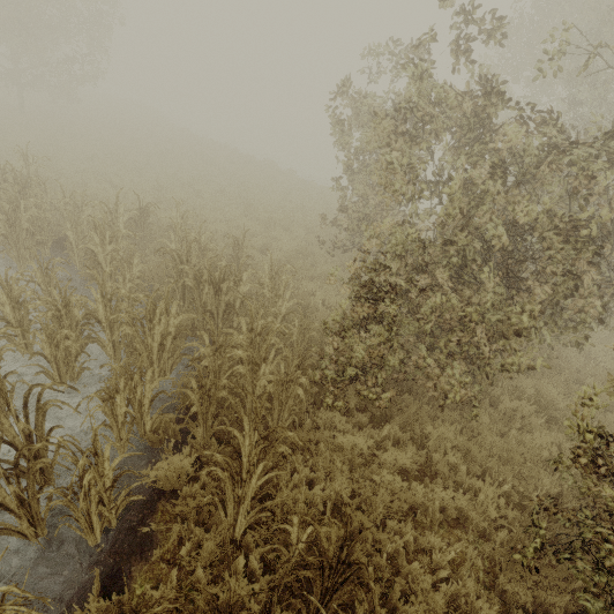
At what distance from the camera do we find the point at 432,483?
18.1 feet

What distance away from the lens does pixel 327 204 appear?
718 inches

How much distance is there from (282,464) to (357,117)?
30.1 feet

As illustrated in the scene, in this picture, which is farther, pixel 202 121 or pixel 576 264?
pixel 202 121

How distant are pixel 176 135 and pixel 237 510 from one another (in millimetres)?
29456

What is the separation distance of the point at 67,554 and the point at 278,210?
13360 millimetres

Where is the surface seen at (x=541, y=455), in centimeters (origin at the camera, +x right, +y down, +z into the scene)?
(372, 234, 594)

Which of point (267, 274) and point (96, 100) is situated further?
point (96, 100)

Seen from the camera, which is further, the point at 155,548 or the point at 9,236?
the point at 9,236

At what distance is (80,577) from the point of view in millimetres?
3873

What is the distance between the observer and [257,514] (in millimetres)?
4221

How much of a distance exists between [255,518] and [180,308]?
5.01 meters

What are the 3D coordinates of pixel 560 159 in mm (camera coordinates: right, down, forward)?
(3240, -1889, 4738)

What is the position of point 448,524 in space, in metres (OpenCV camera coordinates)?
(1.92, 2.96, 5.11)

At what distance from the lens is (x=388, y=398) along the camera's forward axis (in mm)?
5847

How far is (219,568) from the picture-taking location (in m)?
4.13

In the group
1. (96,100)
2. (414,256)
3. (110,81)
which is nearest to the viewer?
(414,256)

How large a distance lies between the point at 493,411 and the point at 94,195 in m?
13.7

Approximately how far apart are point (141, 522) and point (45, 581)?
0.97 m

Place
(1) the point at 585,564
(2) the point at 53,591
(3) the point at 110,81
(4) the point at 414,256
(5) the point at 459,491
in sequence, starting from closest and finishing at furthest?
(1) the point at 585,564 → (2) the point at 53,591 → (5) the point at 459,491 → (4) the point at 414,256 → (3) the point at 110,81

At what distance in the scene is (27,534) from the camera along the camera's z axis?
395cm

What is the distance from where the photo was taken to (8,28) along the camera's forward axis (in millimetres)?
19129
